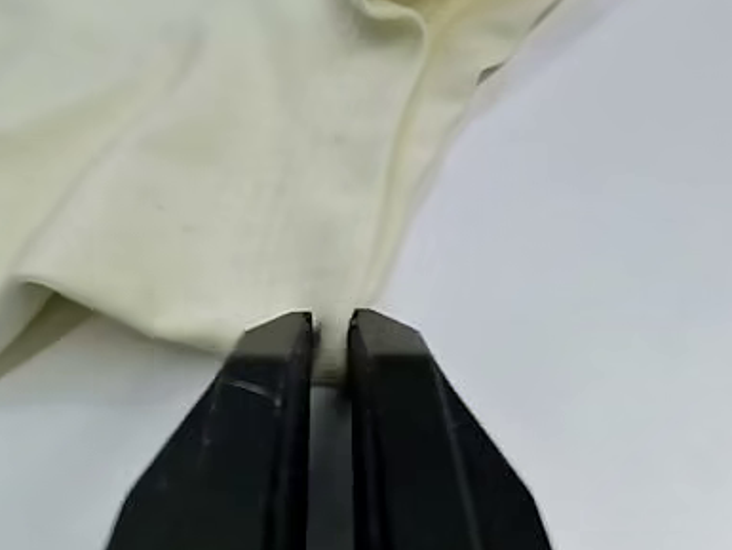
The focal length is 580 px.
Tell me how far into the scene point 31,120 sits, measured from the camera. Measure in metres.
approximately 0.136 meters
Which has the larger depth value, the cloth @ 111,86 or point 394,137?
the cloth @ 111,86
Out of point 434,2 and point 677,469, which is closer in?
point 677,469
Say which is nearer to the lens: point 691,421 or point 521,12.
point 691,421
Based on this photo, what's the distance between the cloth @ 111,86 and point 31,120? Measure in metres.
approximately 0.021 meters
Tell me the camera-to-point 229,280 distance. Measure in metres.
approximately 0.107 meters
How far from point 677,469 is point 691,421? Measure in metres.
approximately 0.008 meters
